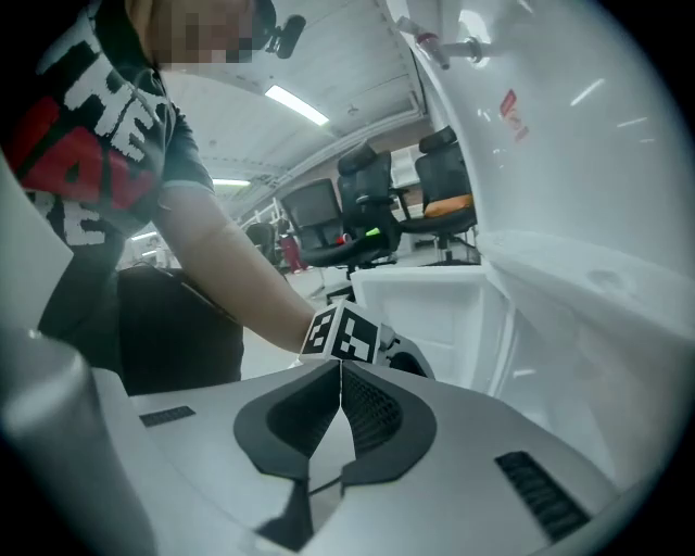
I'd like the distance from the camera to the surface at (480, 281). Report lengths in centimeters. Estimated at 20.9 centimeters.
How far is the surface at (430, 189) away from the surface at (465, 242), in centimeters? Looks like 53.1 centimeters.
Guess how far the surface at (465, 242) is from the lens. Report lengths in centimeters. 102.7 centimeters or so.
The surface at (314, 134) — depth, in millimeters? I'd estimate 2641 millimeters.
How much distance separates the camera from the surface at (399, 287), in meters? About 0.323 meters from the camera.
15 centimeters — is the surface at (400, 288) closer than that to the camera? No
